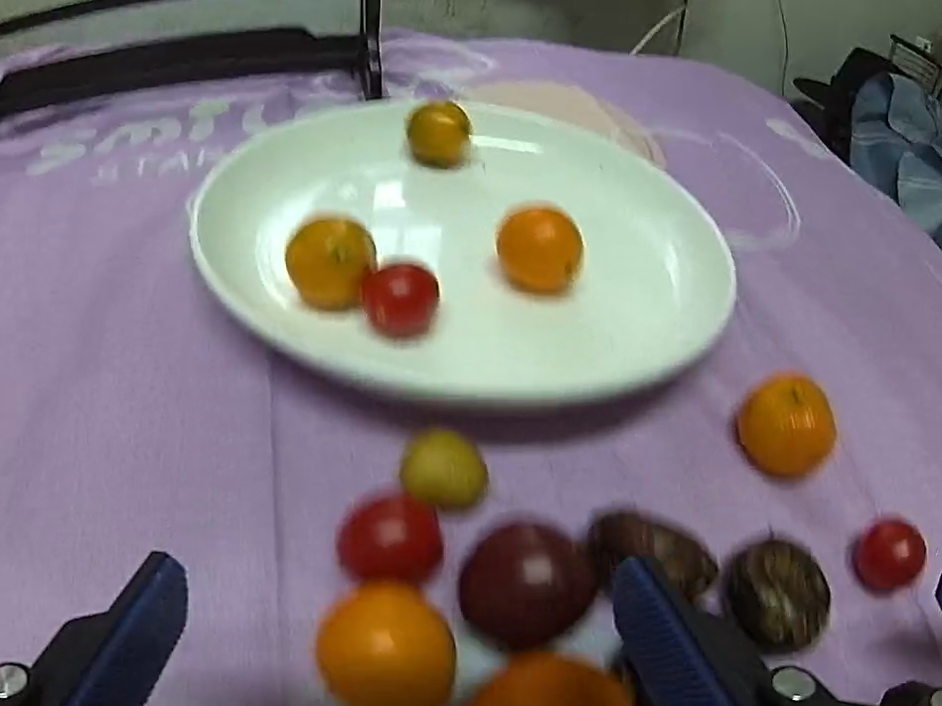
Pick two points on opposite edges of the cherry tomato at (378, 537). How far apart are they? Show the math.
Physical span: about 2.9 cm
Edge pixels: (337, 537), (441, 537)
Apparent span = 441 - 337 = 104 px
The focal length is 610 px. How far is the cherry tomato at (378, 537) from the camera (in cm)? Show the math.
Distance from the camera = focal length * physical span / apparent span = 610 * 2.9 / 104 = 17.0 cm
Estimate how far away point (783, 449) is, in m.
0.198
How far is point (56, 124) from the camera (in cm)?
40.2
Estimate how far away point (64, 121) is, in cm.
40.2
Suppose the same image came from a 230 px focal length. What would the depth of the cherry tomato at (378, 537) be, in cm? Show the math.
Distance from the camera = focal length * physical span / apparent span = 230 * 2.9 / 104 = 6.4 cm
